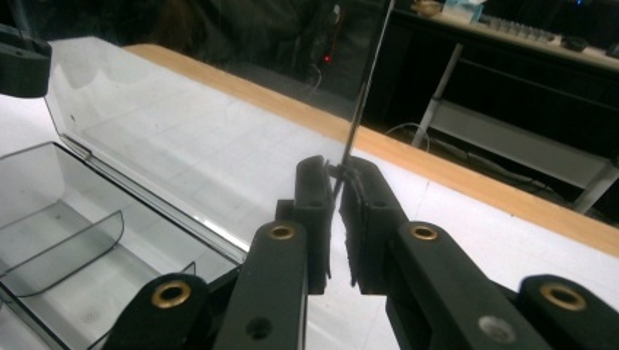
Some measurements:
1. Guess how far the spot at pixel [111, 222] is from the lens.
approx. 18.1cm
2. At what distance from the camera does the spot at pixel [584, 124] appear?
approx. 129.1cm
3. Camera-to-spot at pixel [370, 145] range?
approx. 39.2cm
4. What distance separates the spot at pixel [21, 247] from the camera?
approx. 18.0cm
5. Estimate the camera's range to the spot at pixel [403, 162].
approx. 37.5cm
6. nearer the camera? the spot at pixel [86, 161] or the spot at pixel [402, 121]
the spot at pixel [86, 161]
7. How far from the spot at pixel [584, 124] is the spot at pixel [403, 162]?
approx. 138.3cm
